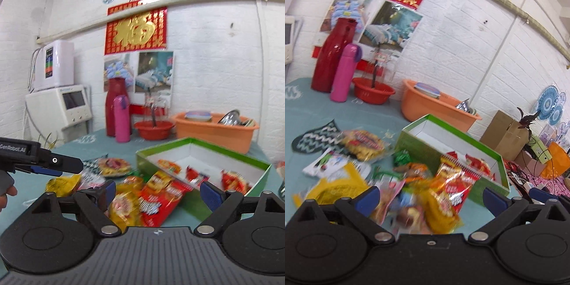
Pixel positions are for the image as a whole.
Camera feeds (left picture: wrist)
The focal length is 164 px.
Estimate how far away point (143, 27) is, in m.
0.696
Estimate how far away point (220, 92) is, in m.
0.708
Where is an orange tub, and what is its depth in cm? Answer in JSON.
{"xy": [215, 130], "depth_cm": 51.1}
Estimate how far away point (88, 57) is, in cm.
84.3
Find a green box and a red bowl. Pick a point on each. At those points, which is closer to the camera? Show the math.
Green box: pixel (259, 173), depth ≈ 35.2 cm
Red bowl: pixel (154, 129), depth ≈ 67.6 cm
Compare the depths: 35.2 < 67.6
Answer: green box
